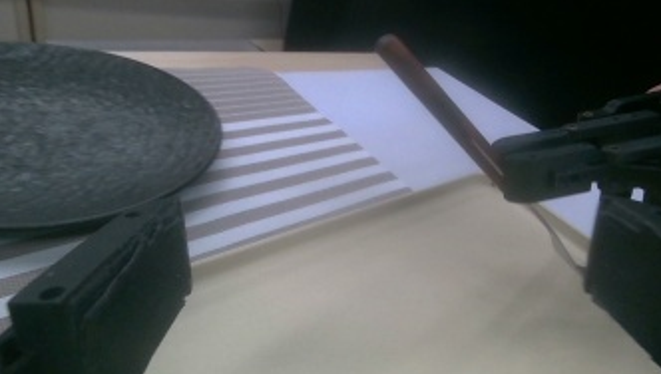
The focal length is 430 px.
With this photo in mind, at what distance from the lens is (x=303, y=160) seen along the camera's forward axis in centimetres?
34.5

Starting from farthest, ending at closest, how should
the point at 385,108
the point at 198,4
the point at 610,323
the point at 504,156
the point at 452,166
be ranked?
1. the point at 198,4
2. the point at 385,108
3. the point at 452,166
4. the point at 610,323
5. the point at 504,156

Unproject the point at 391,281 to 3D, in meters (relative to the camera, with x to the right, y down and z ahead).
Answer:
(0.037, 0.057, 0.259)

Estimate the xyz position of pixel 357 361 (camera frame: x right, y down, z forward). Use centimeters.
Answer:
(1.3, 8.5, 21.1)

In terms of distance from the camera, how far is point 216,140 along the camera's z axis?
29.5 cm

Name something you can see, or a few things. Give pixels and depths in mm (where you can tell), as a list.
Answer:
- fork handle (433, 98)
- plate (42, 128): 283 mm

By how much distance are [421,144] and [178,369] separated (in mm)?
311

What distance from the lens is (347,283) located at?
0.816 feet

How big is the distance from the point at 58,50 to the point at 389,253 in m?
0.295

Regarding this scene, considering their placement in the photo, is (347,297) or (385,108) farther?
(385,108)

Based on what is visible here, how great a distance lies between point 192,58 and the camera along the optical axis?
19.56 inches

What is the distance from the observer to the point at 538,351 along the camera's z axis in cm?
24.7

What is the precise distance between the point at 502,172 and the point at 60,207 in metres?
0.219

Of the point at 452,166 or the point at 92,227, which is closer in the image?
the point at 92,227

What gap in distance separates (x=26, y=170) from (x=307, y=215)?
0.165 m

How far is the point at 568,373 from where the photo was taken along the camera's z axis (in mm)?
239

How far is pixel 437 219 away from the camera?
0.323m

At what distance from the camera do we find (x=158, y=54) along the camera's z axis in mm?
482
